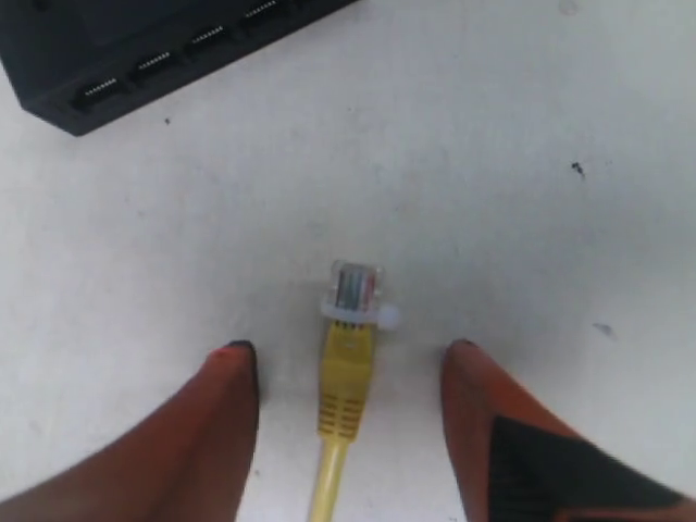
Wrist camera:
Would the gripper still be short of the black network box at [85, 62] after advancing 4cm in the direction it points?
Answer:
no
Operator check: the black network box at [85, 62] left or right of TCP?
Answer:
I'm going with left.
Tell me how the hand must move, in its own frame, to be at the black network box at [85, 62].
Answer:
The gripper should go 5.7cm left, 6.6cm up and 1.9cm forward.
